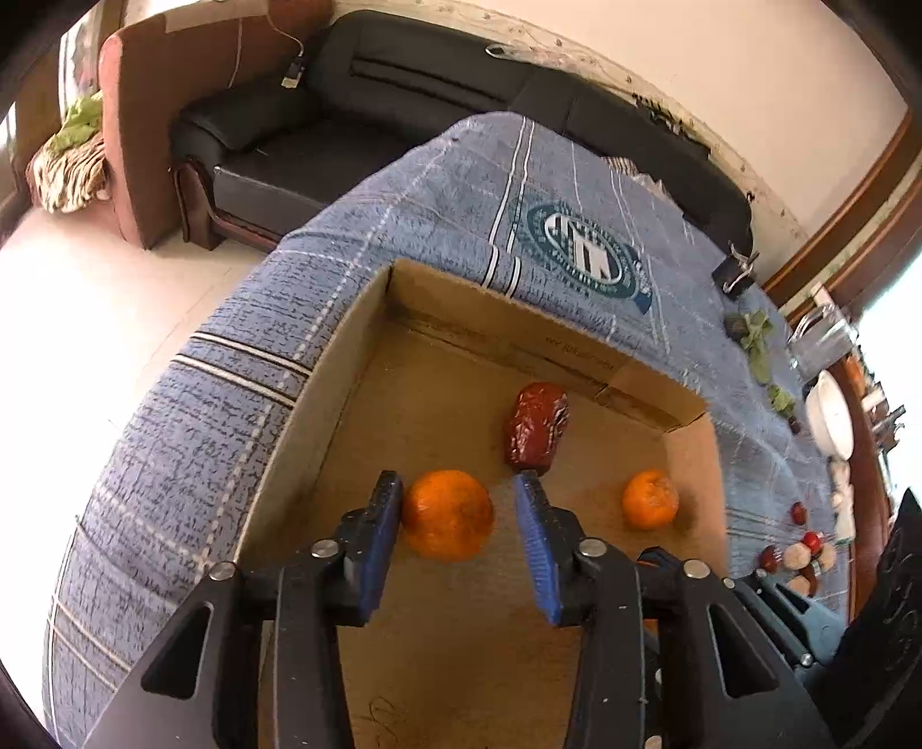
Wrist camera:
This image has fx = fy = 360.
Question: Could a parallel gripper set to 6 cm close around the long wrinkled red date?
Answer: Yes.

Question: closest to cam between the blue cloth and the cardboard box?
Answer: cardboard box

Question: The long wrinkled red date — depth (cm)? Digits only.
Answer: 14.5

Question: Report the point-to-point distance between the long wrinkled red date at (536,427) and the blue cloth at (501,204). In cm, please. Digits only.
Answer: 21.0

